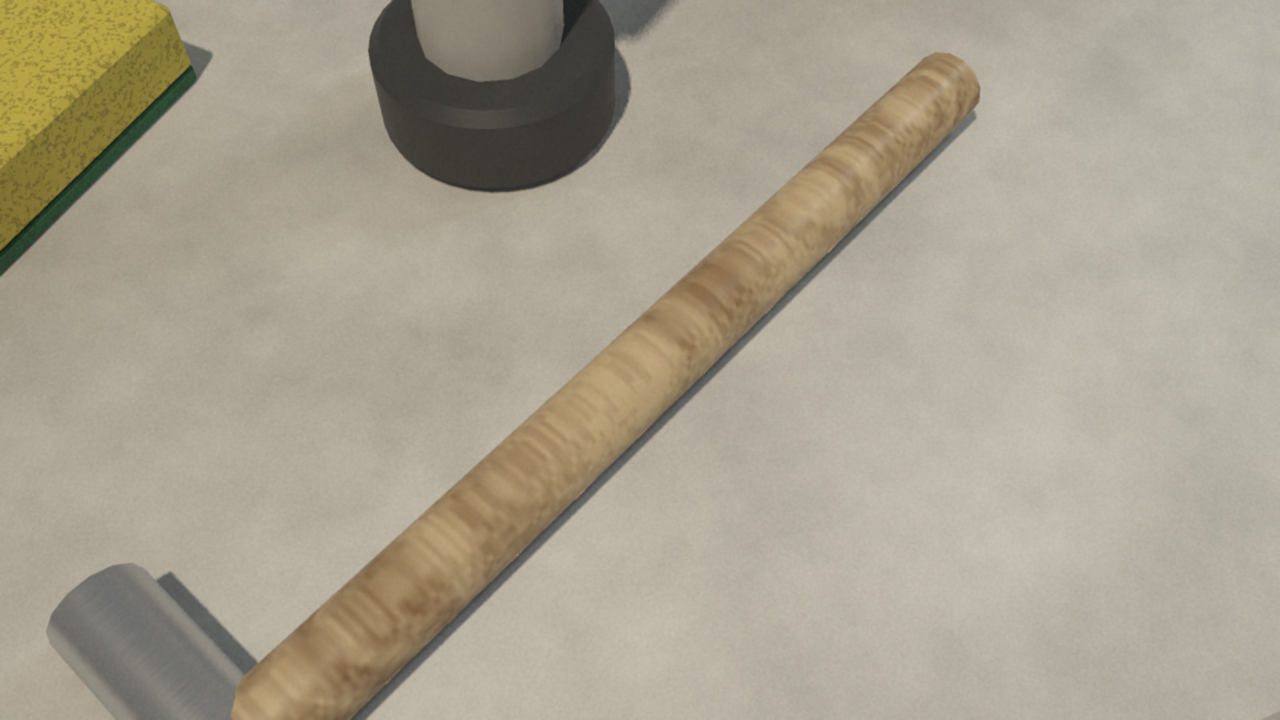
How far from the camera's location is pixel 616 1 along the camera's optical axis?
432 mm

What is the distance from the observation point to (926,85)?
37.3 centimetres

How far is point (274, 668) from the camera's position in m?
0.263

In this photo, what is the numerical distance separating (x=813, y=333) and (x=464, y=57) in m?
0.138

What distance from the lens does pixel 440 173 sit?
1.223 ft

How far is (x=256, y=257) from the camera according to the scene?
0.361m

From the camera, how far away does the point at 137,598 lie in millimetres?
273

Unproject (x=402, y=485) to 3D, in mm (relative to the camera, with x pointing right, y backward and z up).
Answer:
(-67, -317, -35)

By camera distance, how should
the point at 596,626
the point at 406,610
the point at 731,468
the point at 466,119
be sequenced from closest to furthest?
the point at 406,610, the point at 596,626, the point at 731,468, the point at 466,119

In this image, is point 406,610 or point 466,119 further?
point 466,119

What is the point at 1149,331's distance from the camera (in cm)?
35.1

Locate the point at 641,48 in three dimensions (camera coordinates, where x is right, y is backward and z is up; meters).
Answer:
(0.001, -0.418, 0.115)

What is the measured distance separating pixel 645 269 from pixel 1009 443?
12.3cm

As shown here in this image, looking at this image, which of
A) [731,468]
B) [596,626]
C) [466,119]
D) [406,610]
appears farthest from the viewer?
[466,119]

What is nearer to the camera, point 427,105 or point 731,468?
point 731,468

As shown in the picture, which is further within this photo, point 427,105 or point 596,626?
point 427,105

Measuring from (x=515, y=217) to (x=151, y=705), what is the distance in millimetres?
184

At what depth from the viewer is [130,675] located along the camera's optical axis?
261mm

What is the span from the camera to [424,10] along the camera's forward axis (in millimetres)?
343

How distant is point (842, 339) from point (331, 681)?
0.178 metres

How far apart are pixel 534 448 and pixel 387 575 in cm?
4.9

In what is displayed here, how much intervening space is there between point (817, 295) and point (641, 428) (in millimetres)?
81

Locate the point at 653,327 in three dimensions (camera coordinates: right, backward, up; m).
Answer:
(0.004, -0.318, 0.009)
